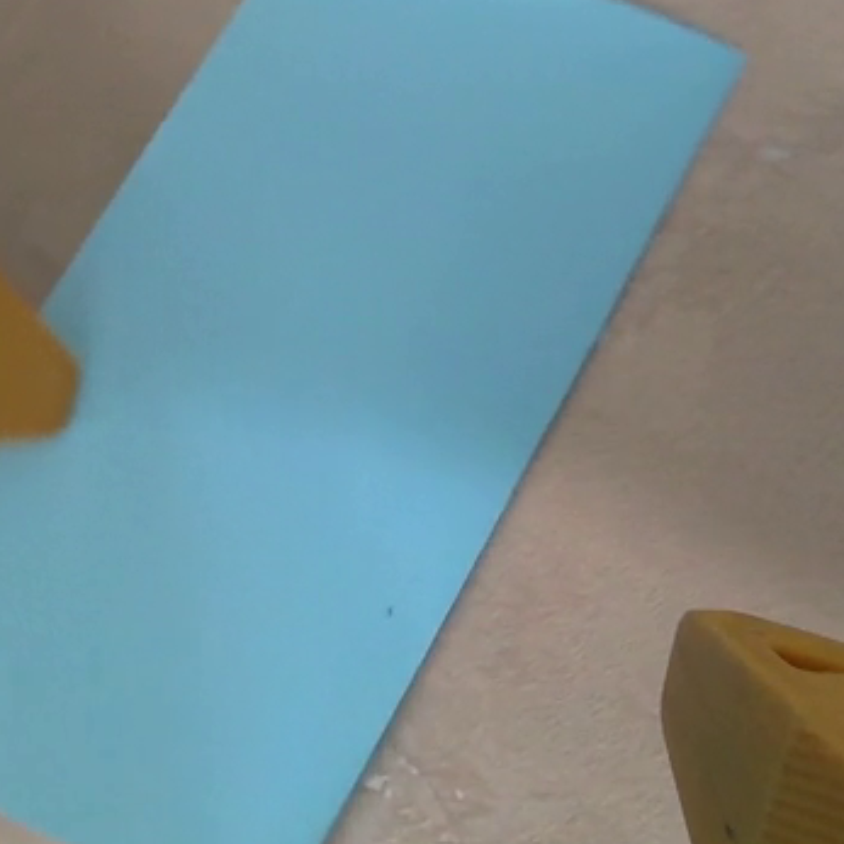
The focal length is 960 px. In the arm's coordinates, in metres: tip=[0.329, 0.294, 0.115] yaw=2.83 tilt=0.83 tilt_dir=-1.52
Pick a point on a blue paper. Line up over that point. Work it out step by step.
Blue paper: at (332, 310)
Where the gripper would land: (513, 628)
Offset right in the picture ≈ -0.036 m
Offset up in the picture ≈ 0.068 m
Picture right, in the arm's axes = (cos(yaw), sin(yaw)) = (cos(2.83), sin(2.83)) = (-0.952, 0.307)
Picture up, in the arm's axes = (-sin(yaw), cos(yaw)) = (-0.307, -0.952)
Move = offset right * picture right + offset up * picture up = -0.036 * (-0.952, 0.307) + 0.068 * (-0.307, -0.952) = (0.013, -0.076) m
Target = tip + move = (0.329, 0.294) + (0.013, -0.076) = (0.342, 0.218) m
Length of the move = sqrt(0.013^2 + (-0.076)^2) = 0.077 m
Lined up before moving (within 0.02 m)? 0.077 >= 0.02, so no
